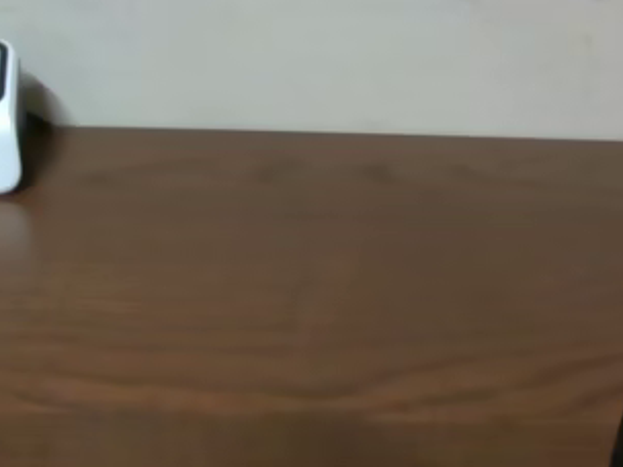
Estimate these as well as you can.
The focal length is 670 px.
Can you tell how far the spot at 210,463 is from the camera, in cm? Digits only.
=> 29.4
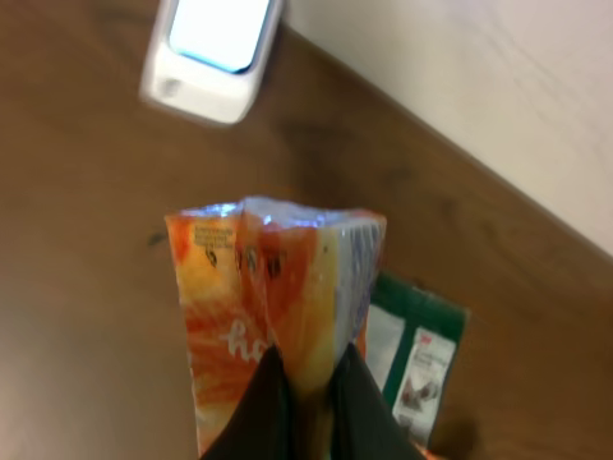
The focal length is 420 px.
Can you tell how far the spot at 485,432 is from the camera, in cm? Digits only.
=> 51.4
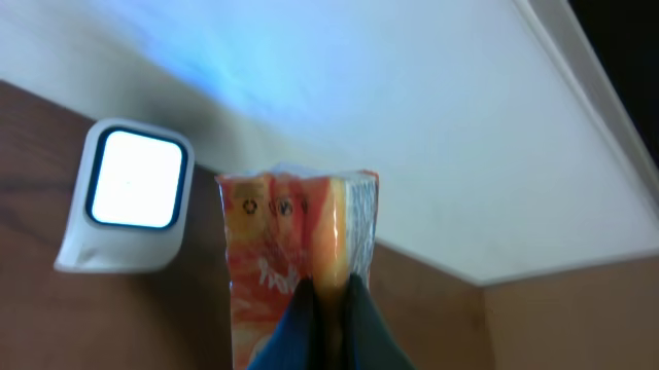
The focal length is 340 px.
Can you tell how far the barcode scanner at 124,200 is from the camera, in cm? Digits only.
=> 27.9
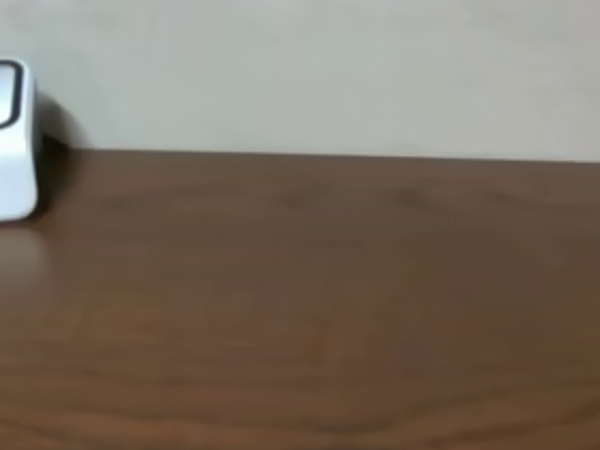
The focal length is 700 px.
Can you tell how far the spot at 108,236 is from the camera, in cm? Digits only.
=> 48.2
